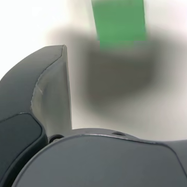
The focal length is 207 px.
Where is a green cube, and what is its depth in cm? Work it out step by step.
Location: (119, 16)
Endpoints: (95, 21), (144, 13)
Span in the image = sqrt((144 - 95)**2 + (21 - 13)**2) = 50 px
Physical span ~ 4.0 cm
Distance from the camera = focal length * physical span / span in the image = 207 * 4.0 / 50 = 16.6 cm
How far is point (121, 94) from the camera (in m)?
0.24
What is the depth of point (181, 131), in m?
0.25
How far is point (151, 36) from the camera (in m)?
0.21
